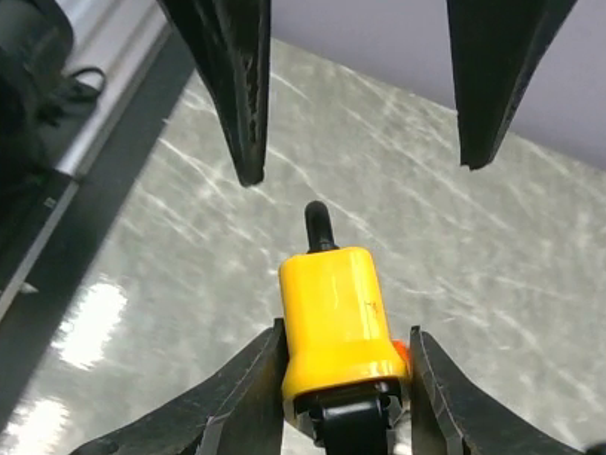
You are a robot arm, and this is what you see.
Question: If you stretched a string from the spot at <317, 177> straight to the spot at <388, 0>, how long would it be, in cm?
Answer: 20.2 cm

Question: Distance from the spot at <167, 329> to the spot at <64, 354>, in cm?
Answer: 6.4 cm

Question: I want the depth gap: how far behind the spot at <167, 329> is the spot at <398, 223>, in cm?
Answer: 10.3 cm

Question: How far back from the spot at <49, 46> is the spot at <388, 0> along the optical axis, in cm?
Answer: 22.9 cm

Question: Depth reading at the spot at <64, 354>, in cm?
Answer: 37.7 cm

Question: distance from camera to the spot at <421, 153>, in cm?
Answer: 56.2 cm

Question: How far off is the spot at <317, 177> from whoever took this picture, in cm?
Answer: 51.2 cm

